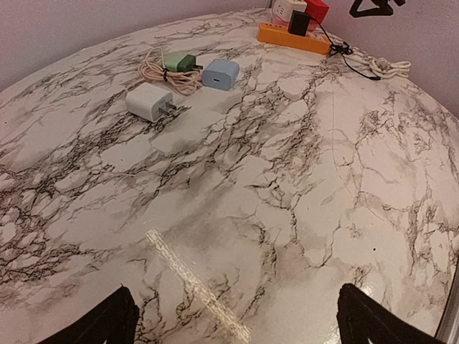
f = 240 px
Which horizontal direction does the adapter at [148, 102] take toward the blue charger in this image, right or left? Answer: Right.
Moving the gripper 10 centimeters ahead, are its fingertips left short of the adapter? True or false? Answer: True.
